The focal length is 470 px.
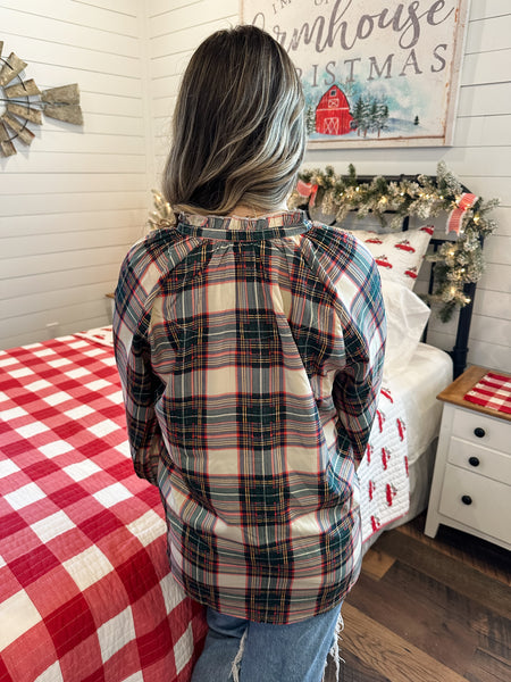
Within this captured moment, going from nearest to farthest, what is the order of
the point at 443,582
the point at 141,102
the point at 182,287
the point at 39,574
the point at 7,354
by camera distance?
the point at 182,287, the point at 39,574, the point at 443,582, the point at 7,354, the point at 141,102

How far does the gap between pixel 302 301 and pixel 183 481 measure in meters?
0.40

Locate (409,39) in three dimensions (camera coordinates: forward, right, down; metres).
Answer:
(1.98, 0.64, -1.26)

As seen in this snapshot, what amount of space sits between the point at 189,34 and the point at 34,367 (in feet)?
7.35

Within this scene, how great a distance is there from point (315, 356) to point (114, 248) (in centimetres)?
279

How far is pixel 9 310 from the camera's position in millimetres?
2801

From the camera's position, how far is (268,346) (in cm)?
75

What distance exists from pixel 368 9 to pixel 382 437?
1829mm

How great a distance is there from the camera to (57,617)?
36.4 inches

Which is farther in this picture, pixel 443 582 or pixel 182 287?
pixel 443 582

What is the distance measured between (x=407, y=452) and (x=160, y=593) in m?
1.13

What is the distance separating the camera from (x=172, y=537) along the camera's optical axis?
93cm

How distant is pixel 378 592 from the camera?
175 centimetres

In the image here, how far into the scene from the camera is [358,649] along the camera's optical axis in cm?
154

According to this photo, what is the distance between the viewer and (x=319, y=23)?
225 cm

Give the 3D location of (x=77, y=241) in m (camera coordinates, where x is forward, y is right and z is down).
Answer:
(3.05, -1.15, -0.64)

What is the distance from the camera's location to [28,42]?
2.60 metres

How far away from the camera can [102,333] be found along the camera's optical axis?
2.46 meters

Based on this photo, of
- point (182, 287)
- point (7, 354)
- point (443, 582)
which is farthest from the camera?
point (7, 354)

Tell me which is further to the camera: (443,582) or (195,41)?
(195,41)

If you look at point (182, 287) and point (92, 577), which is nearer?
point (182, 287)

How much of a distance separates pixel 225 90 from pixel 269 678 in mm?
1037

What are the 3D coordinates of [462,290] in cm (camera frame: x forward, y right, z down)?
(203, 89, -22)
